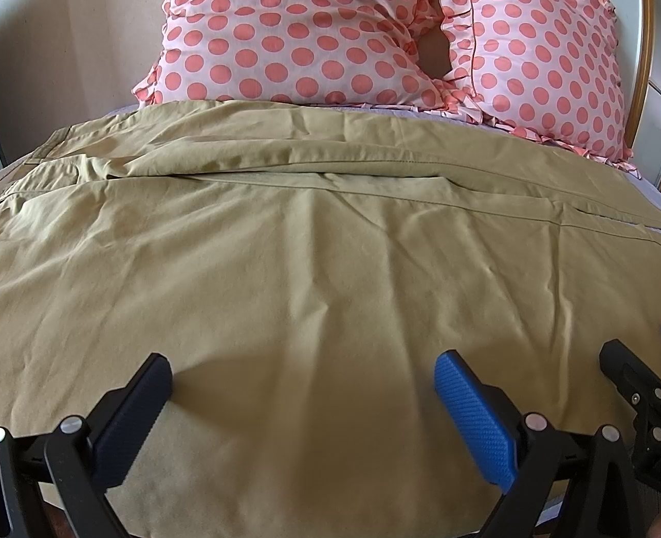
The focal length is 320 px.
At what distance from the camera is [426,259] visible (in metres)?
0.167

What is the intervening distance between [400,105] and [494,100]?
0.503 ft

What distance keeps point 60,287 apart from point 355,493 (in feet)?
0.581

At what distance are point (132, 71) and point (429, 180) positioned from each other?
653 millimetres

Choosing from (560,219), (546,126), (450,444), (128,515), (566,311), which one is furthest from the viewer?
(546,126)

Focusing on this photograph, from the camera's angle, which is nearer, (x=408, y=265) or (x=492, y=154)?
(x=408, y=265)

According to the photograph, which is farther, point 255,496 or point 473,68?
point 473,68

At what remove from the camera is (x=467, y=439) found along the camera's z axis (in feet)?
0.266

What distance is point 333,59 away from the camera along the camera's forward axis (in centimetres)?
35.4

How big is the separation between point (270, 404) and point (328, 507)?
42mm

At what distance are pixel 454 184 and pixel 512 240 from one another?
0.069 m

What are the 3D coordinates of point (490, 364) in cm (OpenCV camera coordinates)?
(7.0, 4.1, 11.9)

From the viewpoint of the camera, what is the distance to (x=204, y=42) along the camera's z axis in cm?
32.3

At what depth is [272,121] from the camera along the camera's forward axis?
30.7 centimetres

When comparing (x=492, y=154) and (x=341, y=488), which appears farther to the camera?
(x=492, y=154)

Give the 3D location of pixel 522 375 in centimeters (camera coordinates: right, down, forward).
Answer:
(8.5, 4.6, 11.4)

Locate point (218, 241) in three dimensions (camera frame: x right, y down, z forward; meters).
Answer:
(-0.062, -0.016, 0.168)

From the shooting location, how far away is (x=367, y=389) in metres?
0.111

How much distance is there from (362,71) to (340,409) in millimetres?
409

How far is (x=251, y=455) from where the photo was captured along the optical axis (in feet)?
0.291

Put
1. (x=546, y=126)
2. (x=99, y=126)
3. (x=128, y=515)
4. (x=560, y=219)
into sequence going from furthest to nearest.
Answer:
(x=546, y=126), (x=99, y=126), (x=560, y=219), (x=128, y=515)

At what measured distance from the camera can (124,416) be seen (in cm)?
6.6

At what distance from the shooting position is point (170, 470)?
0.079 meters
